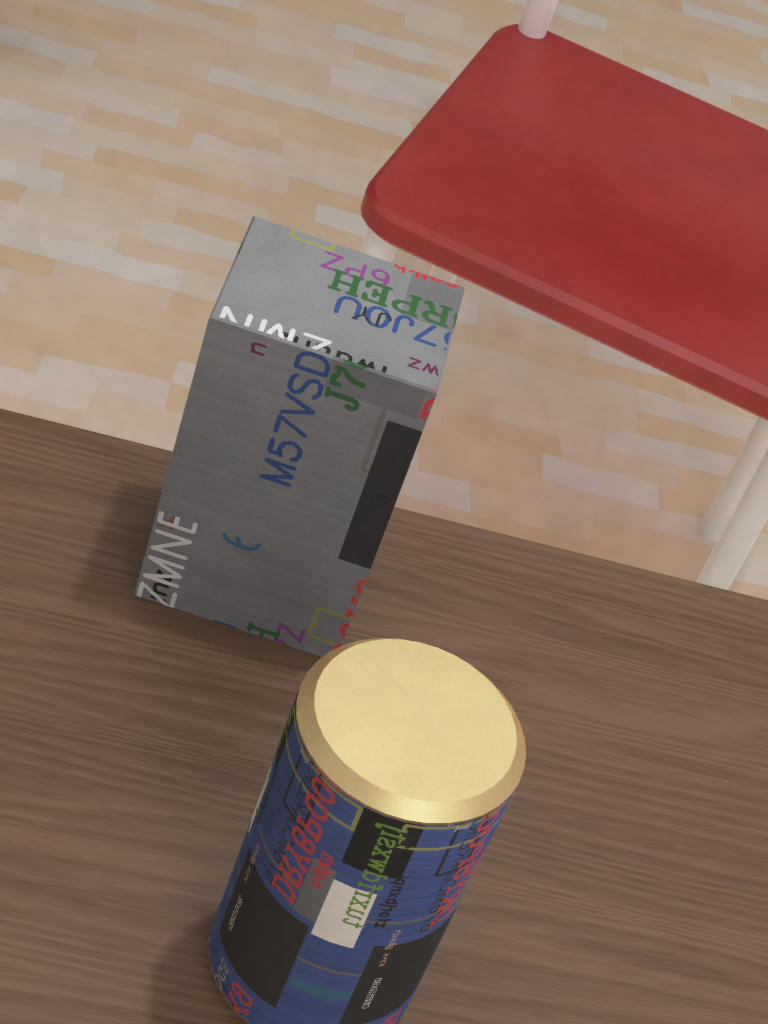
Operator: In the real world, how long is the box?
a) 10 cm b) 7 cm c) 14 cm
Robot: c
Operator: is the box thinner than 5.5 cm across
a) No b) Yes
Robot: a
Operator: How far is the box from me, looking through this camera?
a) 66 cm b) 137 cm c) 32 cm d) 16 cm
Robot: a
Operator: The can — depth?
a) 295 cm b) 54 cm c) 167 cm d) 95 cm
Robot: b
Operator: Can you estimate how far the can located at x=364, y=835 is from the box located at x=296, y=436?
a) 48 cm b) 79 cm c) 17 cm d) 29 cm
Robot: c
